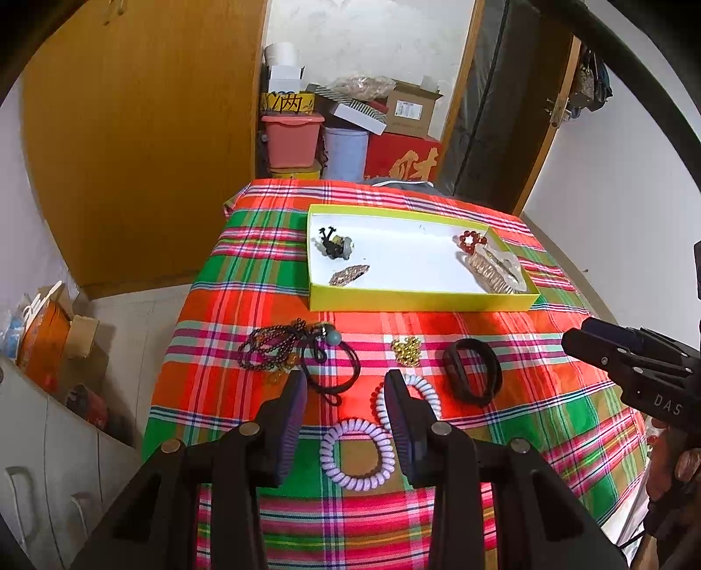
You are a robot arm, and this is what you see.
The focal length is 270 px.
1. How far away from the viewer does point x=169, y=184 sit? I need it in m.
0.580 meters.
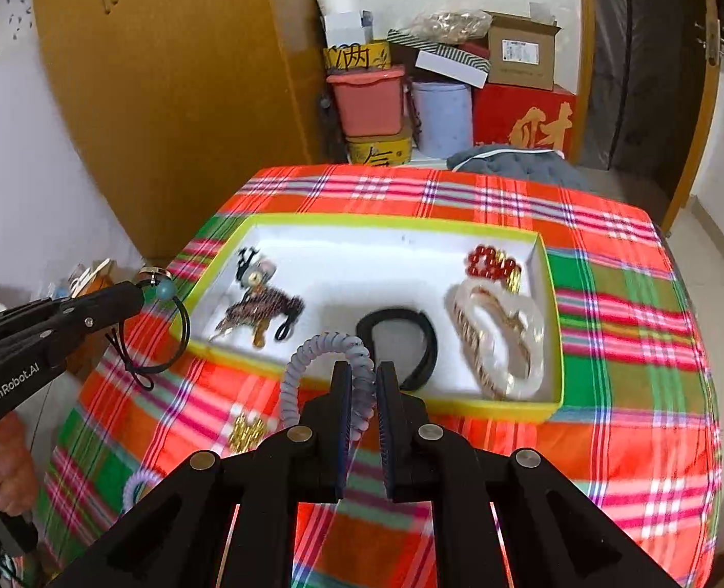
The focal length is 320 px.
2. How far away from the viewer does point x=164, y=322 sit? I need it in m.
0.263 meters.
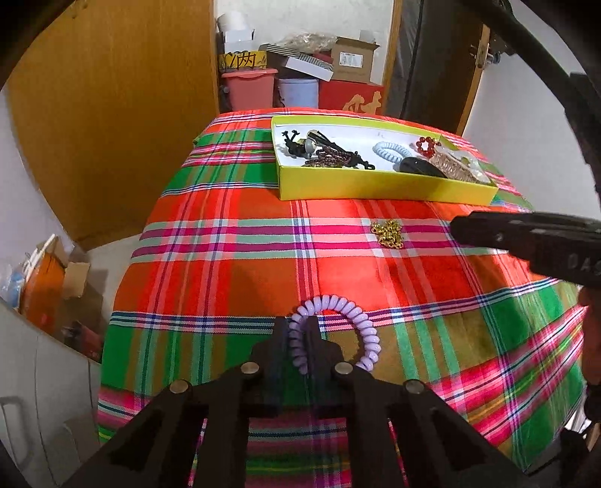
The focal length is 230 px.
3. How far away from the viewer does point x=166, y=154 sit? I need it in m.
0.612 meters.
